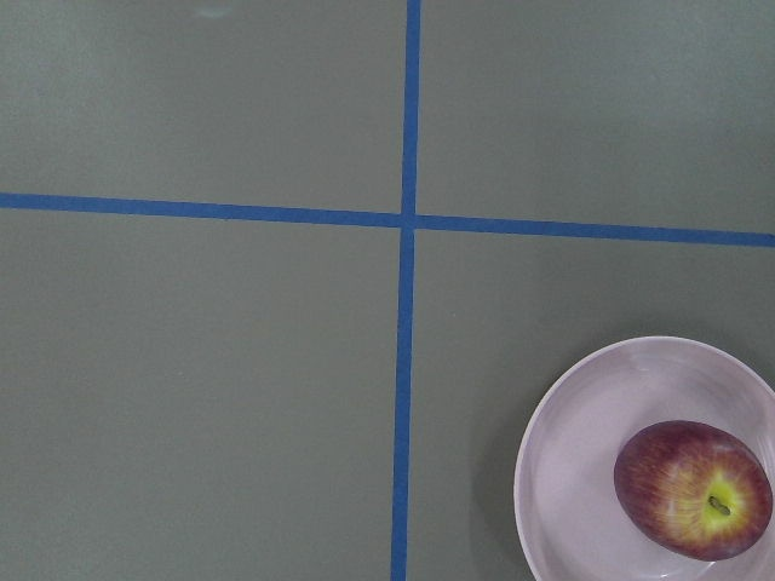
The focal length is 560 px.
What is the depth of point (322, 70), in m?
0.395
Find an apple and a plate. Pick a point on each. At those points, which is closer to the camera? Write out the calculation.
Apple: pixel (693, 490), depth ≈ 31.2 cm
Plate: pixel (569, 460), depth ≈ 37.5 cm
Comparison: 31.2 < 37.5
Closer: apple
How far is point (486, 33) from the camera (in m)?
0.408
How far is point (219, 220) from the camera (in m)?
0.378
